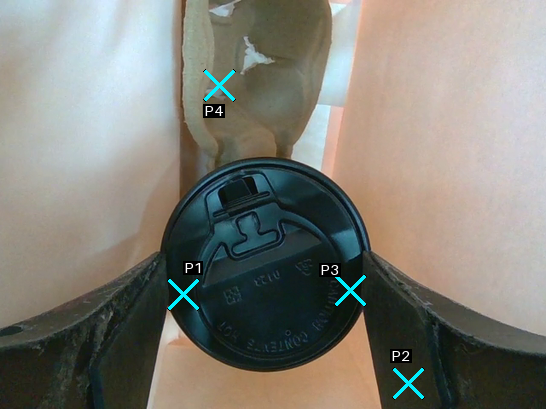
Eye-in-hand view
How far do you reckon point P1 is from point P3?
0.062 m
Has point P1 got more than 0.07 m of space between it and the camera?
Yes
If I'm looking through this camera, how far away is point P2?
0.093 m
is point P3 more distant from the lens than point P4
No
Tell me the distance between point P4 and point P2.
0.167 m
